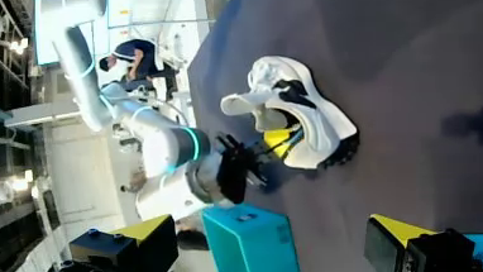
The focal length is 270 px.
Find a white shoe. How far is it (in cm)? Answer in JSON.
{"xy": [287, 104], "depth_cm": 44.2}
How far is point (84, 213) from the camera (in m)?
5.212
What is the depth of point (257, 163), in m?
0.471
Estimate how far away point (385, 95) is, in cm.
36.8
